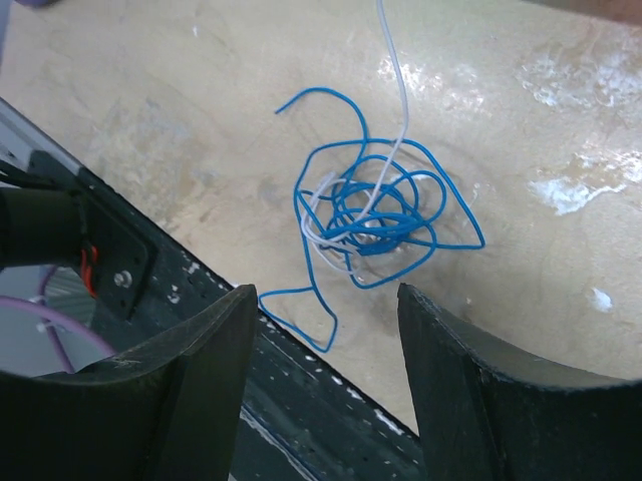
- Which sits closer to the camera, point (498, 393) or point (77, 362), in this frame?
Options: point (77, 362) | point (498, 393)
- point (498, 393)
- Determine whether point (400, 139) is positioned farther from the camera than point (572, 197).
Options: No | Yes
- Yes
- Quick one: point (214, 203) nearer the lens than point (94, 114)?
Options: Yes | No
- Yes
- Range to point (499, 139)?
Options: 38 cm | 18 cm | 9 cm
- 18 cm
